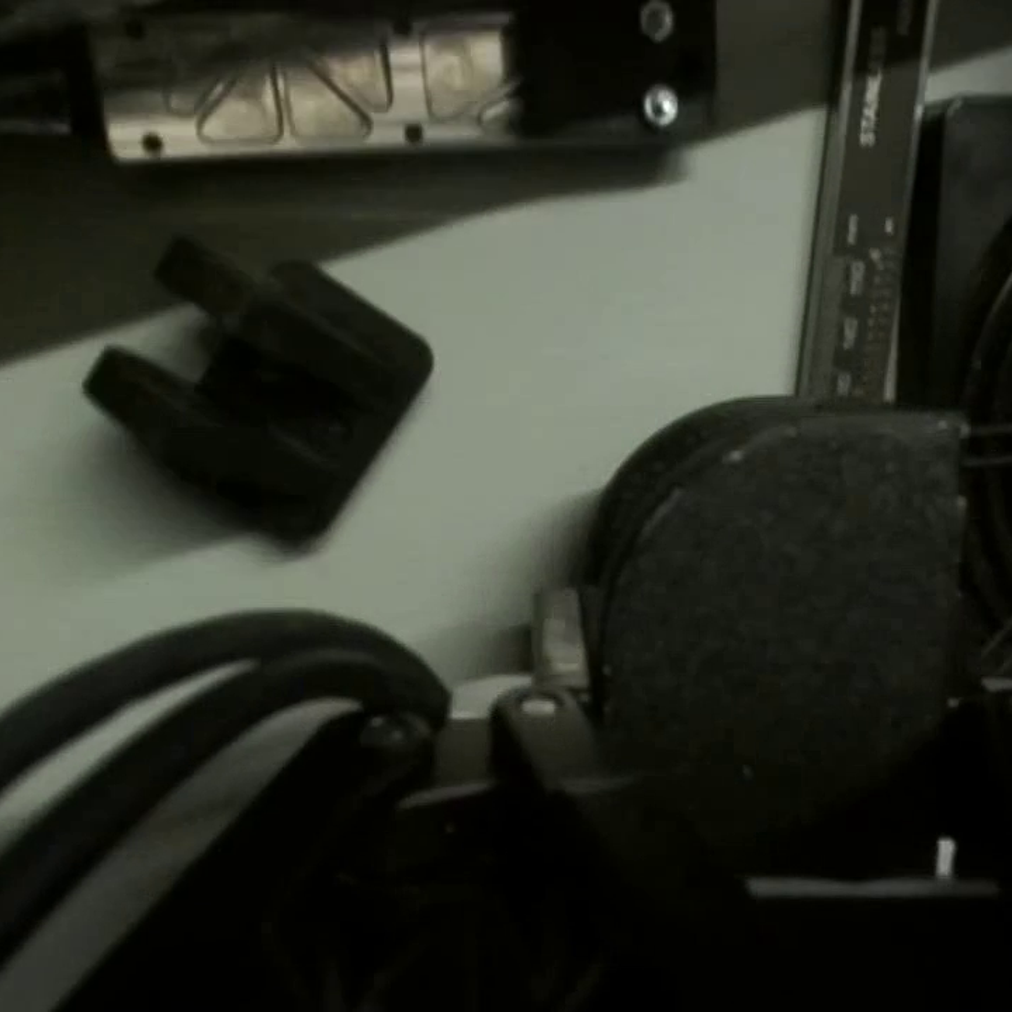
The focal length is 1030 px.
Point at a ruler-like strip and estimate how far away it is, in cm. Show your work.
Pixel: (867, 198)
Edge pixels: (819, 193), (912, 203)
Apparent size = sqrt((912 - 819)^2 + (203 - 193)^2) = 94 px
Actual size ≈ 1.7 cm
Distance = focal length * actual size / apparent size = 1030 * 1.7 / 94 = 18.6 cm
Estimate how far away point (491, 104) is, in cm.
16.2
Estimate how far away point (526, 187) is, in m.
0.174
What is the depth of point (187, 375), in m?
0.170
